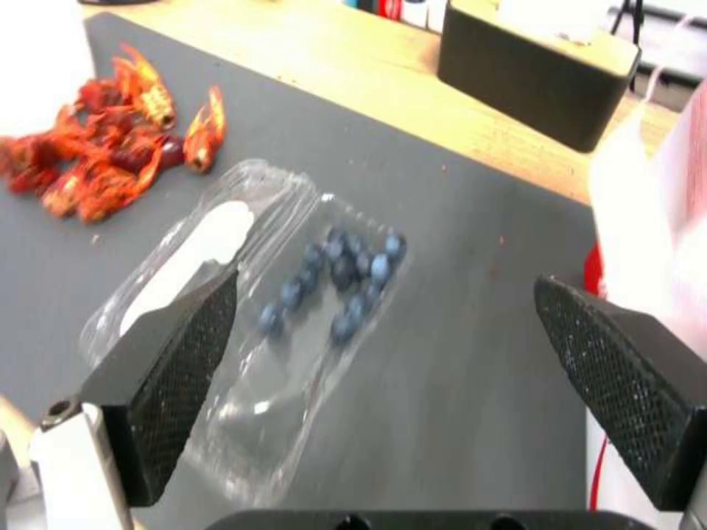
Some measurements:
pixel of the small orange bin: Small orange bin not found
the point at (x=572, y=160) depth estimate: 446 millimetres
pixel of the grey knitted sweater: Not in the image
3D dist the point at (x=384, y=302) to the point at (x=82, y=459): 271 millimetres
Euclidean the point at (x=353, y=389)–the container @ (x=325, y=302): 68 millimetres
